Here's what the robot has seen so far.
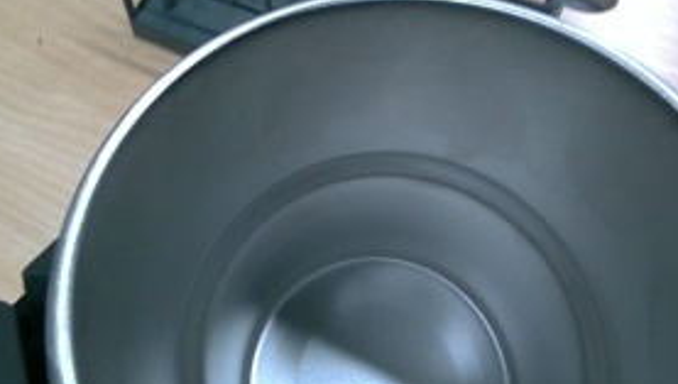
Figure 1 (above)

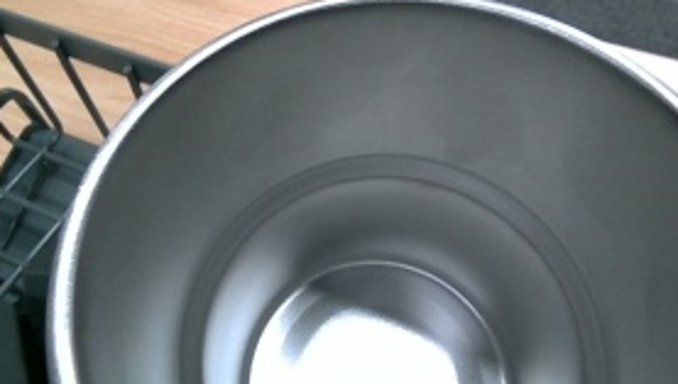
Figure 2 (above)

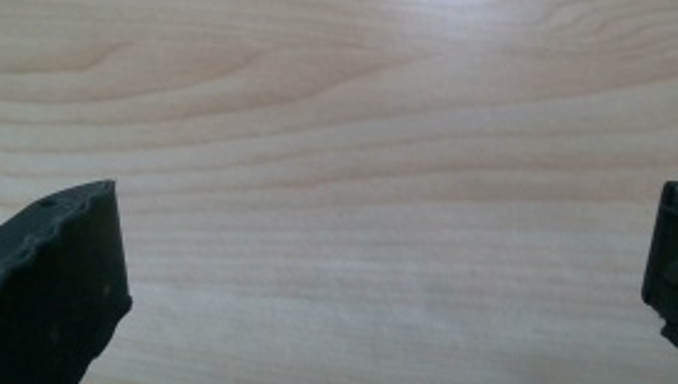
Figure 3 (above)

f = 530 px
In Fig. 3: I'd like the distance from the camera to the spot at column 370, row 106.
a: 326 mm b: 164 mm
b
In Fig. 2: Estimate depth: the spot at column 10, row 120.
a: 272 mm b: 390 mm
a
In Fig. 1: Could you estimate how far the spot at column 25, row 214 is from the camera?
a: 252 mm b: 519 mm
a
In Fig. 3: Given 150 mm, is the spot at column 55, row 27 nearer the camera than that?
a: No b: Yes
a
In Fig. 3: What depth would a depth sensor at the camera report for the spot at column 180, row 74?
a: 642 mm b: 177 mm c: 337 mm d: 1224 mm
b
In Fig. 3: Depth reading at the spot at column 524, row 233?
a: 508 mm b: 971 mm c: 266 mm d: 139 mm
d
